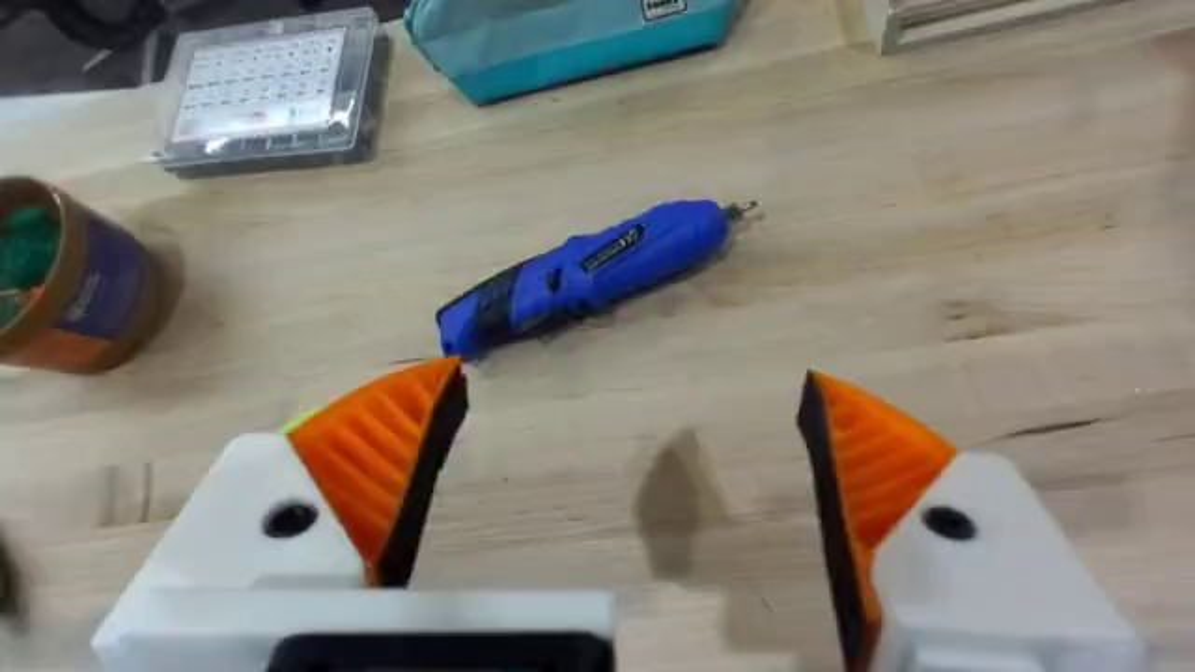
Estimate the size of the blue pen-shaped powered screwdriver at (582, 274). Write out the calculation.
Physical size ≈ 23.0 cm
Opposite edges: (441, 331), (755, 206)
Size in the image = √((755 - 441)² + (331 - 206)²) = 338 px
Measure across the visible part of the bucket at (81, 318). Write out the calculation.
Physical size ≈ 12.7 cm
Opposite edges: (81, 206), (81, 372)
Size in the image = 372 - 206 = 166 px
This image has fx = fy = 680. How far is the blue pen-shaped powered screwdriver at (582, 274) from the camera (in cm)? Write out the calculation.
Depth = focal length · physical size / size in the image = 680 · 23.0 / 338 = 46.3 cm
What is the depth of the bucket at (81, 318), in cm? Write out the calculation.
Depth = focal length · physical size / size in the image = 680 · 12.7 / 166 = 52.0 cm
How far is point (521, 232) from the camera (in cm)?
50.6
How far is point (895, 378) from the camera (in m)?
0.42
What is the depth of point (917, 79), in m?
0.47
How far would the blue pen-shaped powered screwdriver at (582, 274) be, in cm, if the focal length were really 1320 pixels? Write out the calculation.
Depth = focal length · physical size / size in the image = 1320 · 23.0 / 338 = 89.8 cm
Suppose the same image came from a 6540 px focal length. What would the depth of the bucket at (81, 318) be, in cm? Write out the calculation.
Depth = focal length · physical size / size in the image = 6540 · 12.7 / 166 = 500.3 cm
